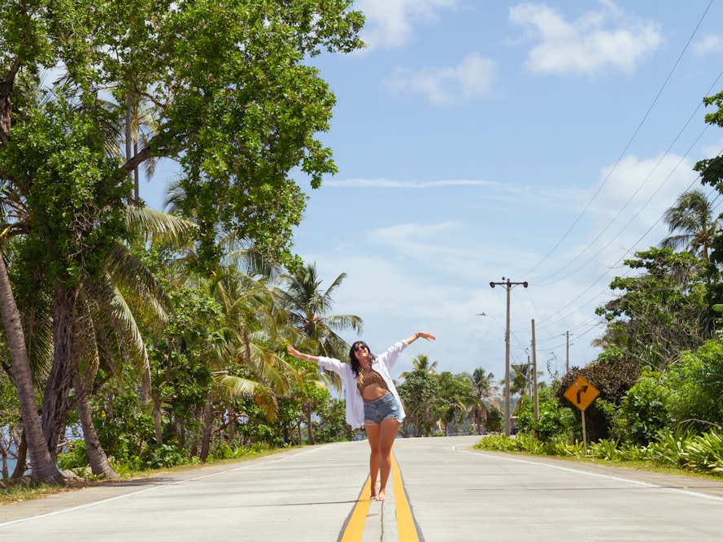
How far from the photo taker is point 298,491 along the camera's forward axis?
1316 cm

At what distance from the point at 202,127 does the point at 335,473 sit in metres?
7.40

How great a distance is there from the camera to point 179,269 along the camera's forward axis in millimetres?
30722

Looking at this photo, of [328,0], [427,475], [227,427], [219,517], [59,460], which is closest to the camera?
[219,517]

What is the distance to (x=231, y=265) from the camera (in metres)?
34.3

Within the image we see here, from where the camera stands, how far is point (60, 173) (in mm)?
16701

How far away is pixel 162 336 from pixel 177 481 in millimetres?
8971

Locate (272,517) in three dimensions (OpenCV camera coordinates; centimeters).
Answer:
(-92, 256, 923)

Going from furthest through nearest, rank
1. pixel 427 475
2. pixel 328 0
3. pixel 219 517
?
1. pixel 328 0
2. pixel 427 475
3. pixel 219 517

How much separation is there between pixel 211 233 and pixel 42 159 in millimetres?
3612

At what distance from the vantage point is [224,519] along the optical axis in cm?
921

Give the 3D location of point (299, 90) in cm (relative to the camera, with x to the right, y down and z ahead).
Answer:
(-124, -363, 1789)

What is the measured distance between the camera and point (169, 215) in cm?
2215

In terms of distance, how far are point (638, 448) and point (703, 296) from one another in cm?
2022

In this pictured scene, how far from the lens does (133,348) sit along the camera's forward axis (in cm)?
2001

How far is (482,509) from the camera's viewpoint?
947 centimetres

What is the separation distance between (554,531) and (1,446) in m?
27.0

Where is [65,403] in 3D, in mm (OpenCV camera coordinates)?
(-6300, 2821, 18956)

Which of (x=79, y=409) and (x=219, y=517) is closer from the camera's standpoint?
(x=219, y=517)

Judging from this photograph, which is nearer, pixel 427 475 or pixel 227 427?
pixel 427 475

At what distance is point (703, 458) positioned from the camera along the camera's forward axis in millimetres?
18009

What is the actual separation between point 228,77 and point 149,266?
483 centimetres

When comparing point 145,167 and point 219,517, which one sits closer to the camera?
point 219,517
